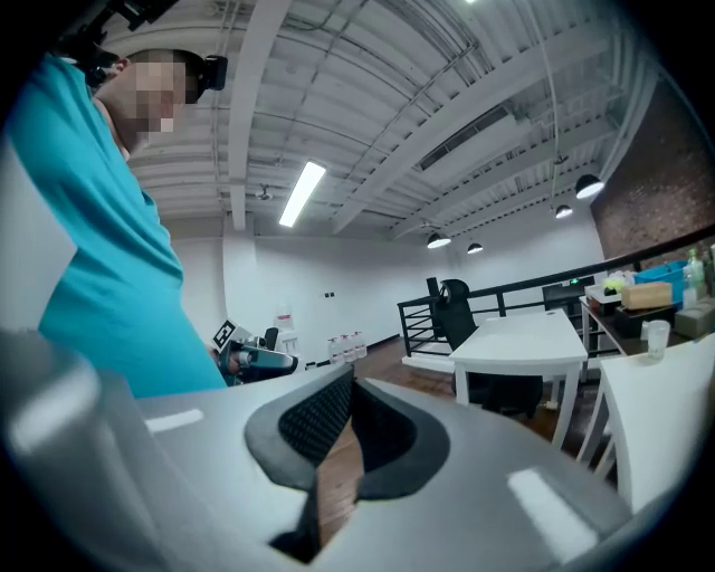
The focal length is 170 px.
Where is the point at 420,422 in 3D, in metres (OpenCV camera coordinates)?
(0.025, 0.057, 0.053)

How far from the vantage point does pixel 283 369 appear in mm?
239

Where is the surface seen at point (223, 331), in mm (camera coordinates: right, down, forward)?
(-301, 117, 314)

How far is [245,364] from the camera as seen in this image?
0.803 ft

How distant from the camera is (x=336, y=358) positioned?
3472 millimetres

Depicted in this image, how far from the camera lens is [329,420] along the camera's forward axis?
75mm

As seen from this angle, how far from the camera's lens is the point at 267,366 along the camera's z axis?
0.786 feet

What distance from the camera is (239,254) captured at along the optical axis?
113.70 inches

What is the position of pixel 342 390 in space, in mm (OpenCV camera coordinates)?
(-9, 66, 89)

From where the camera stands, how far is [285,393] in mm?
63

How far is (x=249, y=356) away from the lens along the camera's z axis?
0.250m

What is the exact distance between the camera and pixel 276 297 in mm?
3216

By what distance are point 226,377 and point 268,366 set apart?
107 millimetres
